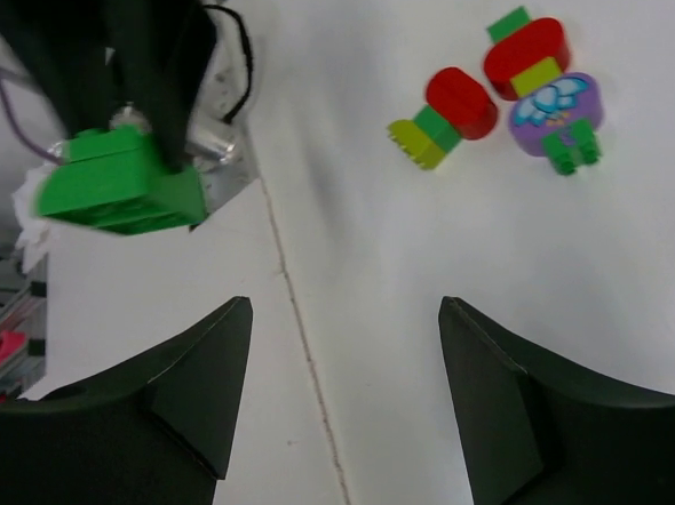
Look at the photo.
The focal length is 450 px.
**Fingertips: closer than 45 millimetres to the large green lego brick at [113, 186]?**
no

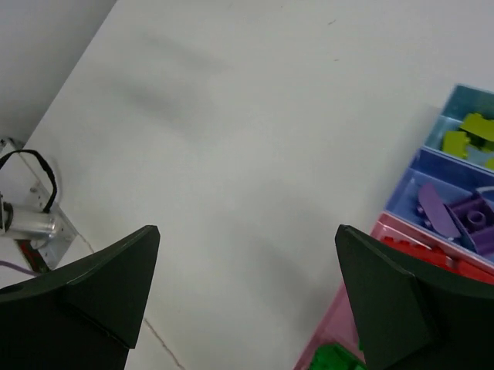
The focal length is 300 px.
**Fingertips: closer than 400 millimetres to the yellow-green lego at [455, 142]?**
yes

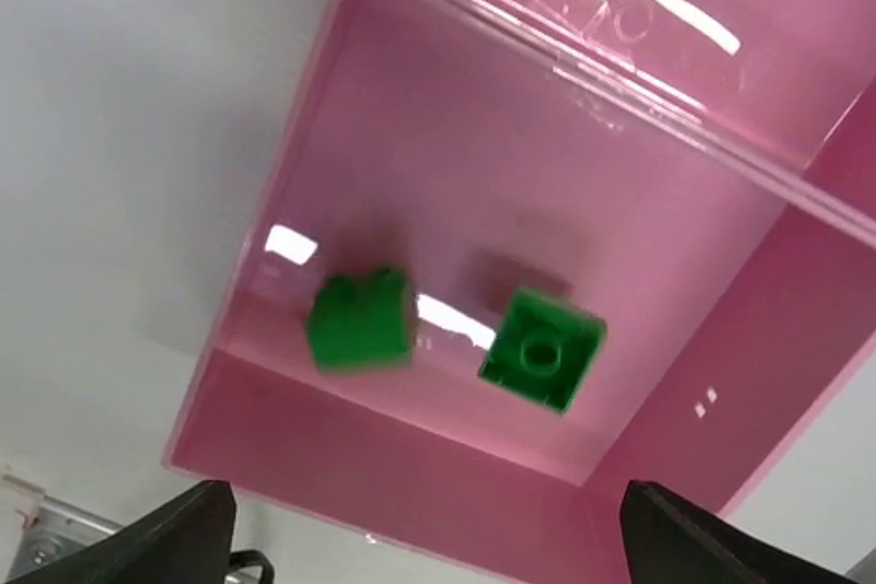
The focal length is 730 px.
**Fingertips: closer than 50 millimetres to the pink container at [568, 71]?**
no

